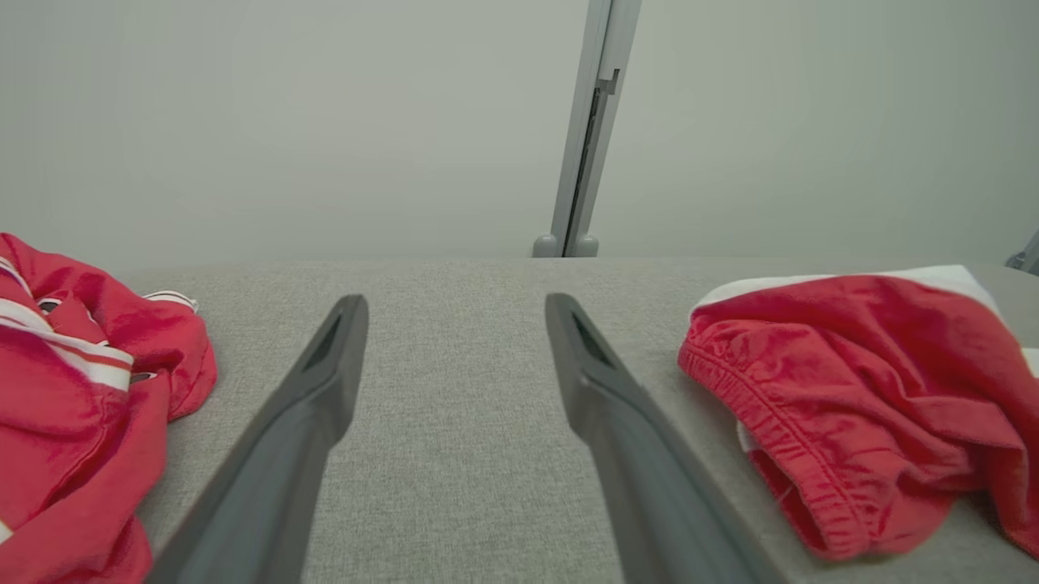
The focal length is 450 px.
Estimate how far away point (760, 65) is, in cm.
66.0
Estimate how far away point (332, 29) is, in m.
0.577
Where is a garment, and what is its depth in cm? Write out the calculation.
Pixel: (882, 386)
Endpoints: (865, 275), (865, 552)
Span in the image = 552 − 275 = 277 px
Physical span ≈ 12.1 cm
Distance from the camera = focal length × physical span / span in the image = 450 × 12.1 / 277 = 19.7 cm
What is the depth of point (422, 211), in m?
0.722
